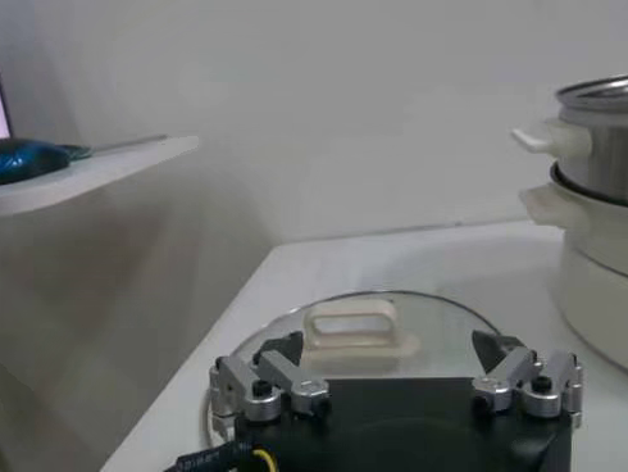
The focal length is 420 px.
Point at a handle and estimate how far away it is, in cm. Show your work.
Pixel: (555, 210)
Edges: (545, 224), (565, 196)
Size in pixels = √((565 − 545)² + (224 − 196)²) = 34 px
True size ≈ 2.9 cm
Distance = focal length × true size / size in pixels = 420 × 2.9 / 34 = 35.8 cm
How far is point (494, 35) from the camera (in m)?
0.610
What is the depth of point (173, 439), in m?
0.354
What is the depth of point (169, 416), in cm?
38.2
